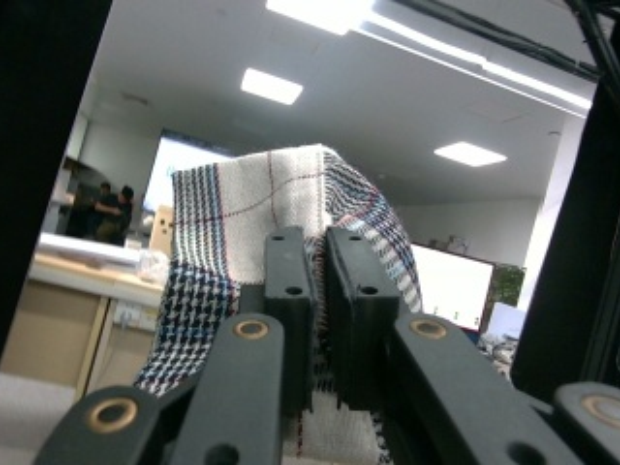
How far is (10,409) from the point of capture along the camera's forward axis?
171.9 cm

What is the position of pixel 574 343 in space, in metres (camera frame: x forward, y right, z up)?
(1.505, 0.904, -0.383)

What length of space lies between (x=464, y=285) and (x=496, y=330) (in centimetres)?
40.1

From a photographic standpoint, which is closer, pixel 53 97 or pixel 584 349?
pixel 53 97

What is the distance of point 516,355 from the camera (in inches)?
62.63

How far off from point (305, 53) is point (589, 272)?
9.513 ft

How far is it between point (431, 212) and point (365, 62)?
3.155 metres

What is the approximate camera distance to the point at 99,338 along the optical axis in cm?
140.4

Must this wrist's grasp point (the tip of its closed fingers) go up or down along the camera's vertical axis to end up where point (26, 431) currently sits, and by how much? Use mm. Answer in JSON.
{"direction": "down", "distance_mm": 803}

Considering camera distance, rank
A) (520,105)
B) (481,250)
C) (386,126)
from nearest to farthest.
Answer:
1. (520,105)
2. (386,126)
3. (481,250)

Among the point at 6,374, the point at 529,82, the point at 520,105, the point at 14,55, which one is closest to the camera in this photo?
the point at 14,55

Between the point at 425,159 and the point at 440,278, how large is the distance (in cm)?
343.5

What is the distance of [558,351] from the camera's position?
1525 mm

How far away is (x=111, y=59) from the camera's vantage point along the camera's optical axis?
4505 millimetres

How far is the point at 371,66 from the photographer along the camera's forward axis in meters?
3.604

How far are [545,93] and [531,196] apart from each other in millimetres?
2789

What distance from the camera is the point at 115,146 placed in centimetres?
490.8

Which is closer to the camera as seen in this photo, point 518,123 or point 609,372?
point 609,372

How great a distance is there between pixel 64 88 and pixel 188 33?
3105 mm

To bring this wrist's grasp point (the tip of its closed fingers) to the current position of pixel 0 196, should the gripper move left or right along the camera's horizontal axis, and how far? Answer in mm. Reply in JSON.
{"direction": "left", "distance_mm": 763}

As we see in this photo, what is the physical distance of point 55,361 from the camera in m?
1.381

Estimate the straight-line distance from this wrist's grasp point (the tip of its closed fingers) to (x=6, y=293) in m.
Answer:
1.193

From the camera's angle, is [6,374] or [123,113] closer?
[6,374]

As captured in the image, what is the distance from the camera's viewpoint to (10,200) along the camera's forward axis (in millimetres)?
988

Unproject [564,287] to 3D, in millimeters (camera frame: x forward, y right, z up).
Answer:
(1526, 884, -193)

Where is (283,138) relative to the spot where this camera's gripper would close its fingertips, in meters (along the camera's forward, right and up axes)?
(5.449, -0.358, 1.252)

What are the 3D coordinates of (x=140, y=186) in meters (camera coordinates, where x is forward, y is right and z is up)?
(4.931, -2.052, 0.551)
